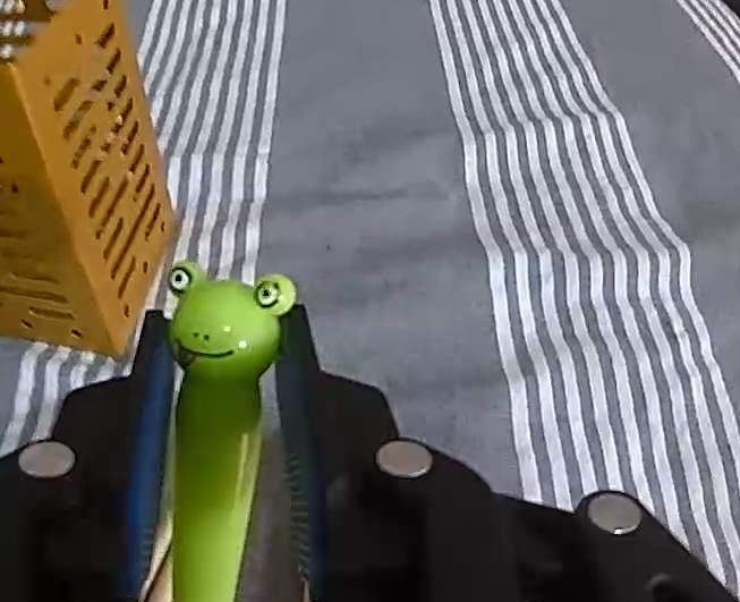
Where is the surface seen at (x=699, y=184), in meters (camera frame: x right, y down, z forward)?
(0.156, -0.045, 0.299)

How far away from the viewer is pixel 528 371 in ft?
0.803

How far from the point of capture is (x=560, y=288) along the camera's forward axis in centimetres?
26.6

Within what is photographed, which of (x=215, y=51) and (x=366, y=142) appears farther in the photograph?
(x=215, y=51)

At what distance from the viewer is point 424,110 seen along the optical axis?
0.337m

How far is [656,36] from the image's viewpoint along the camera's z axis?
1.243ft

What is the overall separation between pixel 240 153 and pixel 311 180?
0.127 ft

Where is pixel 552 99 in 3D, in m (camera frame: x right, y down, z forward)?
(0.097, -0.098, 0.342)

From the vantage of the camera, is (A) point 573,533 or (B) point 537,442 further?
(B) point 537,442

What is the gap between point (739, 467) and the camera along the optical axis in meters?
0.217

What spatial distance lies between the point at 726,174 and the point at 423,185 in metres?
0.150

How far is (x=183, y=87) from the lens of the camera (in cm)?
35.5

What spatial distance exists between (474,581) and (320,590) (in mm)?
18

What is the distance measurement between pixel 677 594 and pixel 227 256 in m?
0.239

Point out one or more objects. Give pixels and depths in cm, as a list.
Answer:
- fork (213, 490): 12.0 cm
- grey striped table (615, 195): 29.7 cm

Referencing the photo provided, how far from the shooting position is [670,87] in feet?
1.135

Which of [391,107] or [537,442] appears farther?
[391,107]

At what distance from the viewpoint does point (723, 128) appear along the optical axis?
32.2cm
